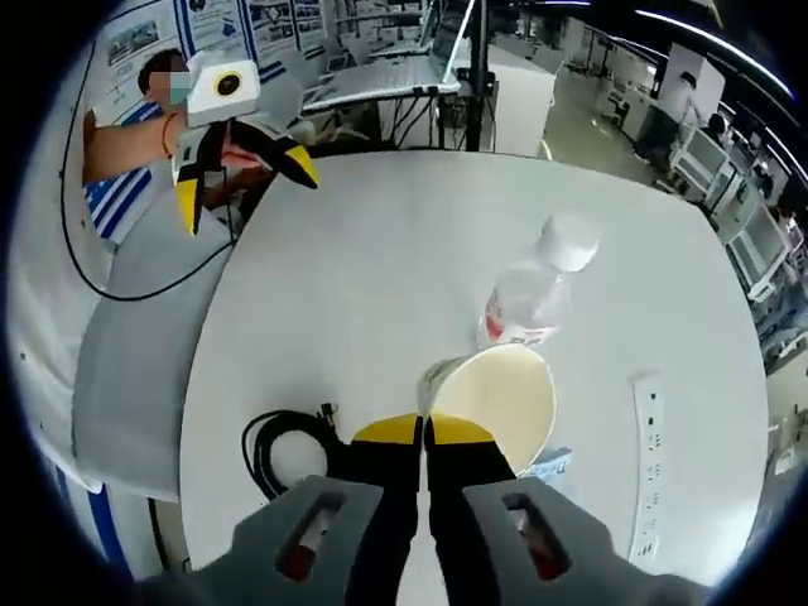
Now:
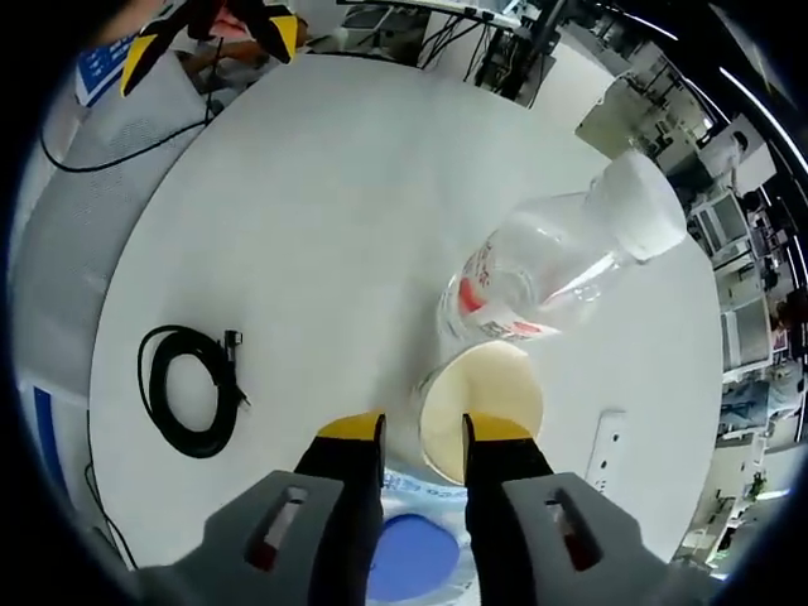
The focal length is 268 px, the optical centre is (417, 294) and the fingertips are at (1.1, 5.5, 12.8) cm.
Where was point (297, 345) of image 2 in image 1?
[381, 398]
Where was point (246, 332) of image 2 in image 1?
[339, 401]
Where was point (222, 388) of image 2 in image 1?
[329, 446]
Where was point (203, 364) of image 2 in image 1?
[308, 434]
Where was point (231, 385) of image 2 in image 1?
[335, 442]
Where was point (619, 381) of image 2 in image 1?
[638, 348]
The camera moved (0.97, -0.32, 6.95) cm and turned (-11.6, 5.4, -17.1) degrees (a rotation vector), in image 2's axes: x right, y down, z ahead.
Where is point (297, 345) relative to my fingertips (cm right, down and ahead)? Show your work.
In image 1: (381, 398)
Lens distortion: too large to triangulate
Estimated depth ≈ 17.7 cm
Right of the camera ≈ -8.7 cm
Down from the camera ≈ 3.7 cm
From the fingertips = (right, down, depth) - fingertips = (-8.7, 3.7, 17.7) - (1.1, 5.5, 12.8) = (-9.8, -1.8, 4.9) cm
Between the fingers? no
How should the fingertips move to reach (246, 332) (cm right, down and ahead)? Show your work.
In image 1: (339, 401)
Lens distortion: too large to triangulate
Estimated depth ≈ 17.1 cm
Right of the camera ≈ -13.0 cm
Down from the camera ≈ 2.9 cm
From the fingertips = (right, down, depth) - fingertips = (-13.0, 2.9, 17.1) - (1.1, 5.5, 12.8) = (-14.1, -2.6, 4.3) cm
Between the fingers? no
